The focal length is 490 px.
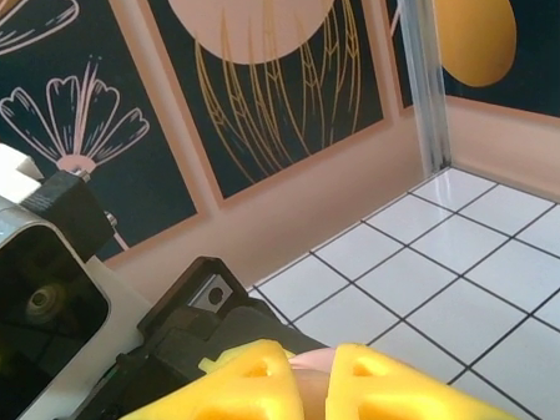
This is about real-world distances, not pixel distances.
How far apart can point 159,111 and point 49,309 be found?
1.830 ft

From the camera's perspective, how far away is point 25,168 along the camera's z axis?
0.138 metres

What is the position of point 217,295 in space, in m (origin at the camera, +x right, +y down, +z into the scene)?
(-0.021, 0.030, 0.172)

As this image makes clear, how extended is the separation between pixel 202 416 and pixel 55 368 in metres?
0.067

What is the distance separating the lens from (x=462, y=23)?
0.722m

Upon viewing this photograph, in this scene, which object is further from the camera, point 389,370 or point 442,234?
point 442,234

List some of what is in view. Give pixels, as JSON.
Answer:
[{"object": "pink earbud", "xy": [308, 360]}]

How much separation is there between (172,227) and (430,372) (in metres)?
0.391

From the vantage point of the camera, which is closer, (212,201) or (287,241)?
(212,201)

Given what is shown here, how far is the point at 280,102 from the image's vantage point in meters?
0.722

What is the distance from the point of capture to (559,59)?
2.014ft

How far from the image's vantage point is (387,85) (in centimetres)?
80.5

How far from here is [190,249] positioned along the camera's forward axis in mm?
727

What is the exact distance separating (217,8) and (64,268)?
58.7cm

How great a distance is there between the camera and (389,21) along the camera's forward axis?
0.764 meters

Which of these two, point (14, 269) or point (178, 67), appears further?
point (178, 67)

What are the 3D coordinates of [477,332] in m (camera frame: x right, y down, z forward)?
(0.218, 0.135, 0.537)

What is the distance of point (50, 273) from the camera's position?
0.369 ft
